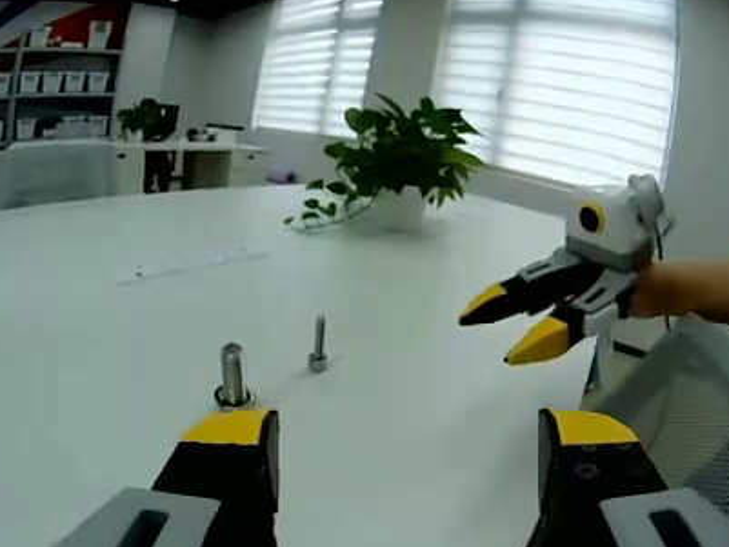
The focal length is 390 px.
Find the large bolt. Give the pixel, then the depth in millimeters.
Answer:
[235, 375], 291 millimeters

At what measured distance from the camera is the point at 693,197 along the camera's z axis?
142.6cm

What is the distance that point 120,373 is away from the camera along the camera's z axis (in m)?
0.318

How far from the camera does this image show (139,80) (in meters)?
2.854

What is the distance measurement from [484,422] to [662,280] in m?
0.220

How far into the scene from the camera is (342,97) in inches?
114.04

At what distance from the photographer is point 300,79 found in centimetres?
315.0

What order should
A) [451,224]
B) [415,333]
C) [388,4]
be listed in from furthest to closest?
[388,4] > [451,224] > [415,333]

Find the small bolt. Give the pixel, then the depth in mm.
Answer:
(319, 342), 400 mm

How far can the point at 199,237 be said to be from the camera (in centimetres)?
75.3

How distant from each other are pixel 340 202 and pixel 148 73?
3150 millimetres

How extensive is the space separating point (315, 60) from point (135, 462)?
11.322ft

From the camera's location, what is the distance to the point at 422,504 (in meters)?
0.251

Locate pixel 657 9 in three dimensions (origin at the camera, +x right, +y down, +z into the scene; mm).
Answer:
(1664, -1497, 1323)

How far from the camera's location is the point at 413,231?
1.089 metres

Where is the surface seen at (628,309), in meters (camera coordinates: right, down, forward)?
(0.222, 0.035, 0.270)

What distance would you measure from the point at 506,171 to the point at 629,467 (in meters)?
2.328

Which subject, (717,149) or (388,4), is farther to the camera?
(388,4)

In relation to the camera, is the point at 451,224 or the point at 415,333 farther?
the point at 451,224
